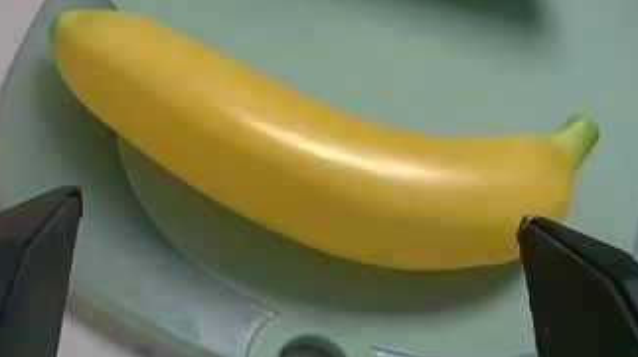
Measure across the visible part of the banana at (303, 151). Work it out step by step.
Physical size ≈ 14.0 cm
Endpoints: (78, 100), (565, 211)
Size in pixels = √((565 - 78)² + (211 - 100)²) = 499 px
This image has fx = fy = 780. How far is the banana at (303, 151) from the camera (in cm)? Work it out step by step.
Distance = focal length · physical size / size in pixels = 780 · 14.0 / 499 = 21.9 cm
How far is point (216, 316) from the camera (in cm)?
20.4
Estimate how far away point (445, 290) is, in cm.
21.7
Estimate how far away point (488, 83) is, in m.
0.27
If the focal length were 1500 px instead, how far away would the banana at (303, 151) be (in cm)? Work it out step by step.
Distance = focal length · physical size / size in pixels = 1500 · 14.0 / 499 = 42.1 cm
